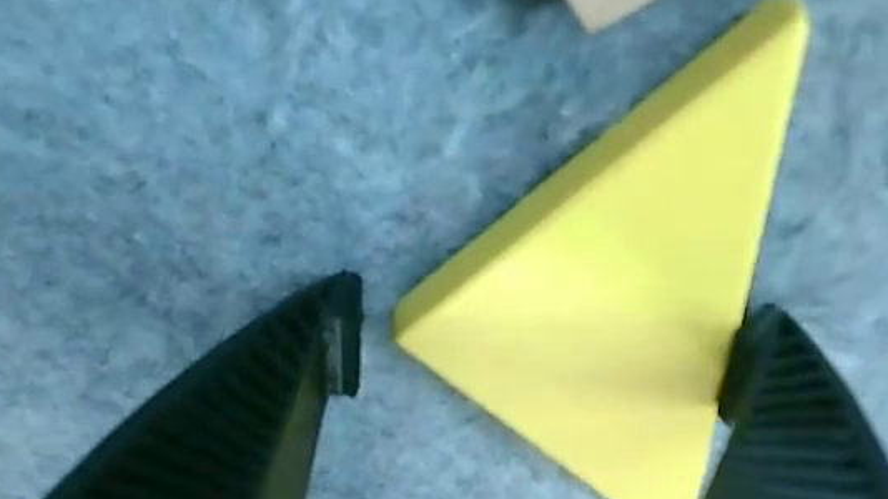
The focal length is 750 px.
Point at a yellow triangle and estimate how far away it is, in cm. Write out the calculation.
Location: (584, 321)
Endpoints: (526, 437), (800, 63)
Apparent size = √((800 − 526)² + (437 − 63)²) = 464 px
Physical size ≈ 6.5 cm
Distance = focal length × physical size ÷ apparent size = 750 × 6.5 ÷ 464 = 10.5 cm
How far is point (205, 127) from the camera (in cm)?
10.1
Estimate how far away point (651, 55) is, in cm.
9.4
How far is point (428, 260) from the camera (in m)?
0.111
